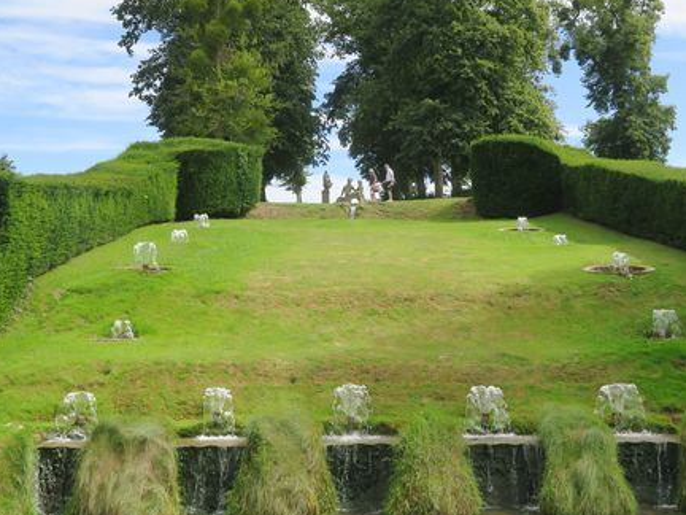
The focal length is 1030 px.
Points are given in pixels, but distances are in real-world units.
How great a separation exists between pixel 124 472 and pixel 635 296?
39.3 ft

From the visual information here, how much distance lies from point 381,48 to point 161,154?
801 inches

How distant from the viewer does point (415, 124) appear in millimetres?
46324

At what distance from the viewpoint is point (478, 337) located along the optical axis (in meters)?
19.4

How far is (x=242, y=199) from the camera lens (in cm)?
3720

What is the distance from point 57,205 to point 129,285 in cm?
350

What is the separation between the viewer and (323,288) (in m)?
22.2

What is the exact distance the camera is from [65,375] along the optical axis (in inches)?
678

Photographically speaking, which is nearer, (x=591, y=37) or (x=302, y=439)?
(x=302, y=439)

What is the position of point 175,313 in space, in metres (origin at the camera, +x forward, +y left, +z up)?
(21.11, 3.42, -1.15)

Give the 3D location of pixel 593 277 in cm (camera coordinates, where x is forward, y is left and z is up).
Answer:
(2238, -550, -44)

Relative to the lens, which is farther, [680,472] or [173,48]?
[173,48]

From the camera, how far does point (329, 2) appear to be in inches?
2145

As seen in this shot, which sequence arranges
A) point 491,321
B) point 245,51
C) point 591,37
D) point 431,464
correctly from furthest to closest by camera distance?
point 591,37 > point 245,51 > point 491,321 > point 431,464

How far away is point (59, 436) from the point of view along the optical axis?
49.9 ft

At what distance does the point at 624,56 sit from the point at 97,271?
134 feet

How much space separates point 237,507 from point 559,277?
11.2 metres

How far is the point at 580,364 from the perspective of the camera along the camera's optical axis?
57.8 feet

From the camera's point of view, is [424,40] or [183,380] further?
[424,40]

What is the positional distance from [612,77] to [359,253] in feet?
117

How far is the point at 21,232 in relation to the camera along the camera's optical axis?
71.7ft

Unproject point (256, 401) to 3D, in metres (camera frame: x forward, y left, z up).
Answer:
(16.54, 1.39, -2.31)

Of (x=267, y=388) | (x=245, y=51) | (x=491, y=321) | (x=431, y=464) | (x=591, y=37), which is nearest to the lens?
(x=431, y=464)
